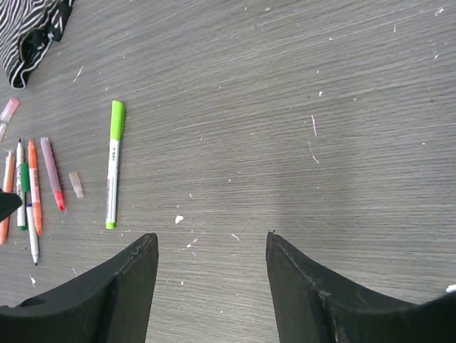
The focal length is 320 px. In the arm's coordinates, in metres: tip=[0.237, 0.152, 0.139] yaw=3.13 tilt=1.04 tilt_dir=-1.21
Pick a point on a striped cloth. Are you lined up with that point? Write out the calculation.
Striped cloth: pixel (23, 28)
Spot straight below the gripper: (295, 230)
Gap right in the image ≈ -0.352 m
Gap up in the image ≈ 0.263 m
Image right, in the arm's axes = (cos(yaw), sin(yaw)) = (cos(3.13), sin(3.13)) = (-1.000, 0.012)
Image up, in the arm's axes = (-sin(yaw), cos(yaw)) = (-0.012, -1.000)
Move = gap right * image right + gap up * image up = -0.352 * (-1.000, 0.012) + 0.263 * (-0.012, -1.000) = (0.349, -0.267) m
Goal = tip + move = (0.237, 0.152) + (0.349, -0.267) = (0.586, -0.115) m
Length of the move = sqrt(0.349^2 + (-0.267)^2) = 0.439 m
Lined up (within 0.02 m)? 0.439 >= 0.02, so no
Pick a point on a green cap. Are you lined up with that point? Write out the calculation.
Green cap: pixel (117, 108)
Spot straight below the gripper: (295, 230)
Gap right in the image ≈ -0.190 m
Gap up in the image ≈ 0.130 m
Image right, in the arm's axes = (cos(yaw), sin(yaw)) = (cos(3.13), sin(3.13)) = (-1.000, 0.012)
Image up, in the arm's axes = (-sin(yaw), cos(yaw)) = (-0.012, -1.000)
Move = gap right * image right + gap up * image up = -0.190 * (-1.000, 0.012) + 0.130 * (-0.012, -1.000) = (0.188, -0.132) m
Goal = tip + move = (0.237, 0.152) + (0.188, -0.132) = (0.425, 0.020) m
Length of the move = sqrt(0.188^2 + (-0.132)^2) = 0.230 m
Lined up (within 0.02 m)? 0.230 >= 0.02, so no
